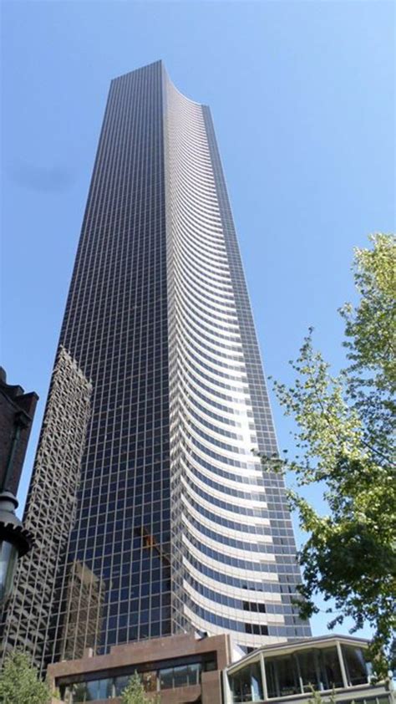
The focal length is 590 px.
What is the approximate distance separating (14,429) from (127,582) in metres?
68.3

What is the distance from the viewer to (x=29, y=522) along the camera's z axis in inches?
3137

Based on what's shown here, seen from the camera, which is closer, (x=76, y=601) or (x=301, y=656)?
(x=301, y=656)

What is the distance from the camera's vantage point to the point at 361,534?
15516 millimetres

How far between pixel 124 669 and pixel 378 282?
46.2 metres

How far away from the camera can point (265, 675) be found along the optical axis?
42.9 metres

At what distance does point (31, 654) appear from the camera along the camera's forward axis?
235 feet

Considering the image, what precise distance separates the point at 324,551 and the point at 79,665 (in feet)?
151

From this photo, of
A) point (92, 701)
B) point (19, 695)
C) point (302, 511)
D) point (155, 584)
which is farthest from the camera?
point (155, 584)

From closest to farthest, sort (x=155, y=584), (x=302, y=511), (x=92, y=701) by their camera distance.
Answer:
(x=302, y=511) < (x=92, y=701) < (x=155, y=584)

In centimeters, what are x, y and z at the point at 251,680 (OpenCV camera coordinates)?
(400, 2432, 4381)

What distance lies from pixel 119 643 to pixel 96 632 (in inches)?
183

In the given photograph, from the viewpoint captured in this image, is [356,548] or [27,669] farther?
[27,669]

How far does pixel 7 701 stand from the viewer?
3744 centimetres

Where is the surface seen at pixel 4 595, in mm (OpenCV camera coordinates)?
(-2523, 3177, 7707)

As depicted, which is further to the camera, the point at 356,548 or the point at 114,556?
the point at 114,556

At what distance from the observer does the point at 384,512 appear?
53.4ft

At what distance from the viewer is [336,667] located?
41.3m

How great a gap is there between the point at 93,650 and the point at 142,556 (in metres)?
12.0

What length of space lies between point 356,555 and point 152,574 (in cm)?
6341

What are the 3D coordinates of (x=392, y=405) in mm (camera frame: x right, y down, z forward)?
(6114, 1696, 18594)

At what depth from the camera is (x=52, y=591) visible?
77.7 m

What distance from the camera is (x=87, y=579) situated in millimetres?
76625
